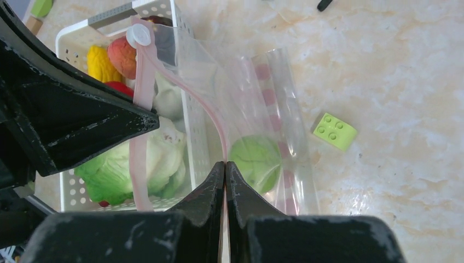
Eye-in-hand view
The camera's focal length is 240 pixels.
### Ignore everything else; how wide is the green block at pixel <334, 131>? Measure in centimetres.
Close to 3.1 cm.

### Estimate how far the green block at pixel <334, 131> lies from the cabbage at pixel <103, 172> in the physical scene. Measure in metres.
Close to 0.293 m.

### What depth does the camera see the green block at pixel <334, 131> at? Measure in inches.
11.9 in.

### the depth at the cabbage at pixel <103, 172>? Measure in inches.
The camera is 11.4 in from the cabbage at pixel <103, 172>.

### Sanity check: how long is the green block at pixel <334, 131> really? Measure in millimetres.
It comes to about 48 mm.

